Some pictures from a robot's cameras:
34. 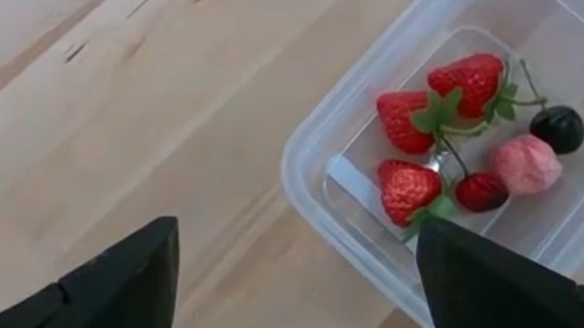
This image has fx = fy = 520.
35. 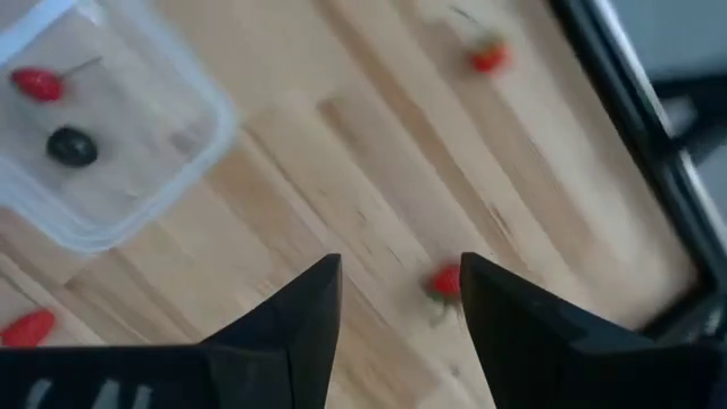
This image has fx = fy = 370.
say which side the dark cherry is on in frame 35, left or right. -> left
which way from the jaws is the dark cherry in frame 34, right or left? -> right
